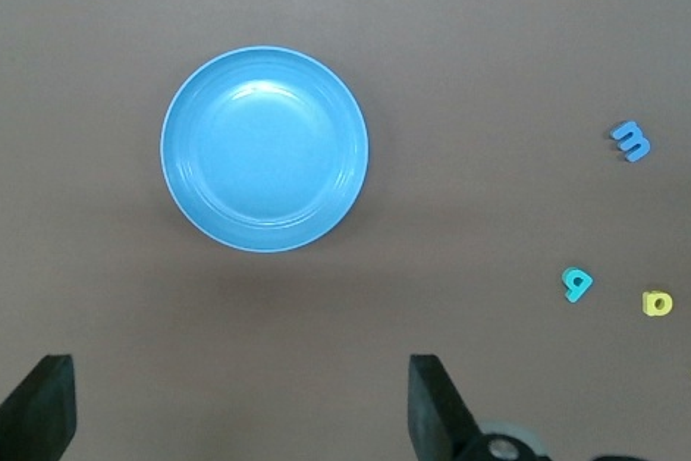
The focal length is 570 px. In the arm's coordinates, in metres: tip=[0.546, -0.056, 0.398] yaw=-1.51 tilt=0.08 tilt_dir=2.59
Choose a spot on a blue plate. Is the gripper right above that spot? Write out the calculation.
Blue plate: at (263, 141)
Where the gripper would land: (286, 153)
Offset right in the image ~ -0.023 m
Offset up in the image ~ 0.012 m
Image right, in the arm's axes = (cos(yaw), sin(yaw)) = (cos(-1.51), sin(-1.51)) = (0.061, -0.998)
Image up, in the arm's axes = (-sin(yaw), cos(yaw)) = (0.998, 0.061)
Move = offset right * image right + offset up * image up = -0.023 * (0.061, -0.998) + 0.012 * (0.998, 0.061) = (0.011, 0.024) m
New position = tip + move = (0.546, -0.056) + (0.011, 0.024) = (0.557, -0.032) m
Length of the move = sqrt(0.011**2 + 0.024**2) = 0.026 m
Lined up (within 0.02 m)? 0.026 >= 0.02, so no
